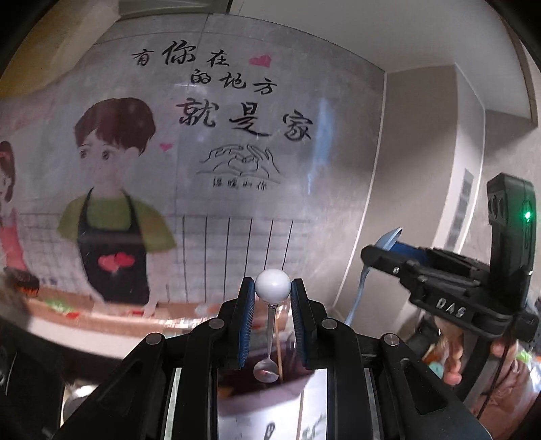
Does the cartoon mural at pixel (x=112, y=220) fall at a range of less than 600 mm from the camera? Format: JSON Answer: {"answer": true}
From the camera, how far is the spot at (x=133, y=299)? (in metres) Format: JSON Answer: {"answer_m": 0.355}
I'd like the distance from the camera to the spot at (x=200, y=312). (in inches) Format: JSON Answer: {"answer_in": 16.5}
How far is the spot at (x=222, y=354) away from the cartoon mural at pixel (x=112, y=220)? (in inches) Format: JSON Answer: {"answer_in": 13.9}
